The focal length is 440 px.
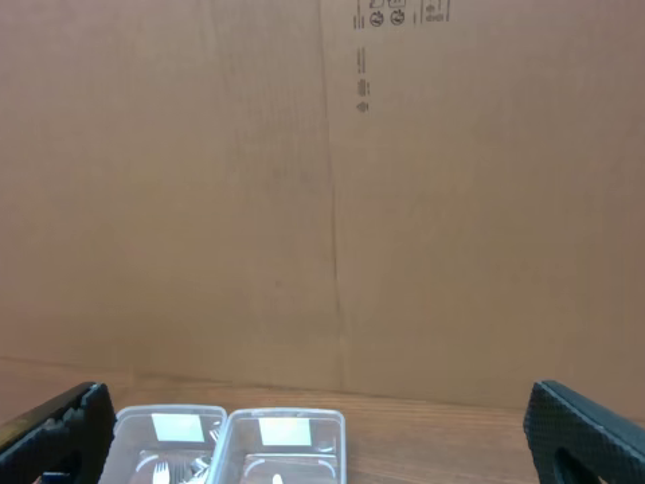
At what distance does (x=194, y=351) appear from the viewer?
0.858 metres

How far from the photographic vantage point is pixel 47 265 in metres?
0.808

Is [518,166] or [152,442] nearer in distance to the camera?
[518,166]

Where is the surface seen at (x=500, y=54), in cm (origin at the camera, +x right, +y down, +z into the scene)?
(20.2, -21.3, 49.6)

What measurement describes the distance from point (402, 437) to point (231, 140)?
0.563m

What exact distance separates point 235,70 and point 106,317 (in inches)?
22.39

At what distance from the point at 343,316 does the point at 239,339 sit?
0.695ft

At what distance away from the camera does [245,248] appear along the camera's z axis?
2.311ft

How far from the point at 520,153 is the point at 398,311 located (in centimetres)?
30.6

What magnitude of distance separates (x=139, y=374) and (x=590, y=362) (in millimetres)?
854

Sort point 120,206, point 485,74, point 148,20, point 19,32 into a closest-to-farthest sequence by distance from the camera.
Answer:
point 485,74 → point 148,20 → point 19,32 → point 120,206

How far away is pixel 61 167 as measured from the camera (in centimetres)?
68.7

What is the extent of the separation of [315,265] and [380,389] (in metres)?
0.293

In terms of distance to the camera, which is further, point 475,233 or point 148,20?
point 475,233

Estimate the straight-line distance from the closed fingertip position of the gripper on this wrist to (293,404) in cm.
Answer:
78.3

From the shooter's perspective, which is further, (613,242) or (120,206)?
(120,206)

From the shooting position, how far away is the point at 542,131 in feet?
1.748

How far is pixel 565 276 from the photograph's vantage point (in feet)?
2.072

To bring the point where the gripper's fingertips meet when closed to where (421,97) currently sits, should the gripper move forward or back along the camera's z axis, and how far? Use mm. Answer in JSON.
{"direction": "forward", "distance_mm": 442}

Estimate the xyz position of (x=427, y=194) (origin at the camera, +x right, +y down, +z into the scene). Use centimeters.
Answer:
(14.5, -6.6, 60.2)

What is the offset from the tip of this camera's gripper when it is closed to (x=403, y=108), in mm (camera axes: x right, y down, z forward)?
(104, -202, 453)

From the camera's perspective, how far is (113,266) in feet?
2.552

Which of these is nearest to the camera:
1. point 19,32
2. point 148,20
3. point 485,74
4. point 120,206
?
point 485,74

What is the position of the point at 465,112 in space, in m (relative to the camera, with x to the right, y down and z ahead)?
(0.176, -0.159, 0.537)

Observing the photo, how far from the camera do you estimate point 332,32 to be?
0.515 m

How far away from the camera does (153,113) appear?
61.1 cm

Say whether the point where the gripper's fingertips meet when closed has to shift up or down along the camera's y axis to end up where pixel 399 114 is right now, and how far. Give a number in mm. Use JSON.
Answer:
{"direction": "up", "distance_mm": 195}
